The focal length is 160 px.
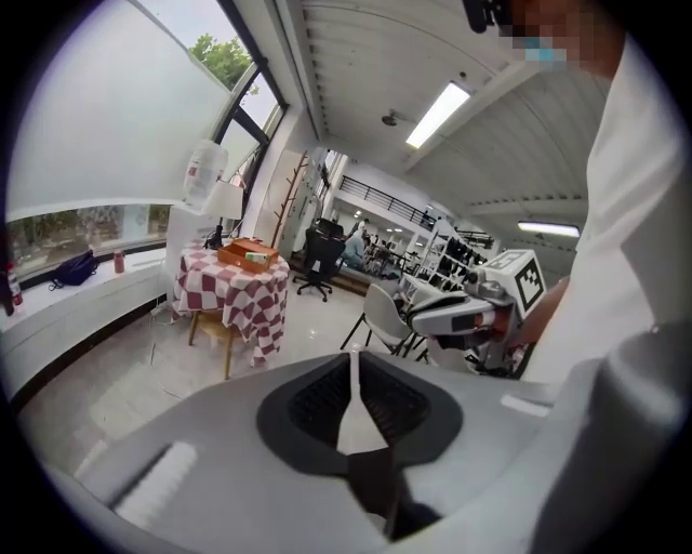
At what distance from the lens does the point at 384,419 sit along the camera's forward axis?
0.08 meters

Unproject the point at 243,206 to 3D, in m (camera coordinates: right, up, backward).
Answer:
(-1.527, 1.018, -2.043)

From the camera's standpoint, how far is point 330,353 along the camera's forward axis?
1410 mm

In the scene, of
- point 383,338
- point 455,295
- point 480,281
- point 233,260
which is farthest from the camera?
point 383,338

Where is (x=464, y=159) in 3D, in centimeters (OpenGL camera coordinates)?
(177.7, 178.4, -187.3)

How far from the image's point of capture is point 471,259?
9.892 ft

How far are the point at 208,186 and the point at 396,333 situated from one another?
1.66 meters

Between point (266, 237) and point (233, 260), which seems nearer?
point (233, 260)

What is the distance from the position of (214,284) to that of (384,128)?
303.8 cm

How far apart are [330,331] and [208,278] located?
4.483 feet

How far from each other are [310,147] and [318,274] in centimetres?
257.6

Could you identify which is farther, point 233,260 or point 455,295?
point 233,260

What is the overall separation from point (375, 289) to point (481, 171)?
2.69m

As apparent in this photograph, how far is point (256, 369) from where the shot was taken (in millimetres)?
951

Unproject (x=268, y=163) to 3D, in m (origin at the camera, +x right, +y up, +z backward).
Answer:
(-1.122, 1.577, -1.902)

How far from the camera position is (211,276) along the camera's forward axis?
1.821 feet

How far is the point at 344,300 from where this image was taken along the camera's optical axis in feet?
8.78

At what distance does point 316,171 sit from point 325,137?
114.3 cm

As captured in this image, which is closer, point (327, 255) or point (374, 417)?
point (374, 417)

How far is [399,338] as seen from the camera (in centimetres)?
109.8

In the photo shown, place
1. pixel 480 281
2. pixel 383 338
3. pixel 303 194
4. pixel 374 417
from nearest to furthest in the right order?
pixel 374 417, pixel 480 281, pixel 383 338, pixel 303 194

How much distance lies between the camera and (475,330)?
16.1 centimetres

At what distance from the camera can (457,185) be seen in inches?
104.50
